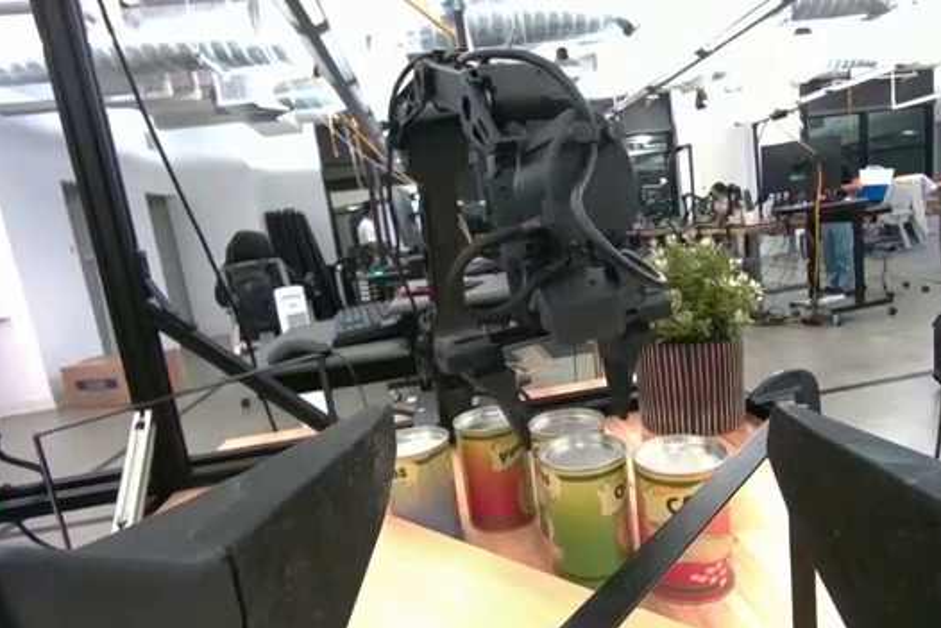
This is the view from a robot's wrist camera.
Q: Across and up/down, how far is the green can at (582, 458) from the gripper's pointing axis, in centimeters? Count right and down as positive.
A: 2.1, 19.0
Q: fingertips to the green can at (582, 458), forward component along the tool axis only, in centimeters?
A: 27.5
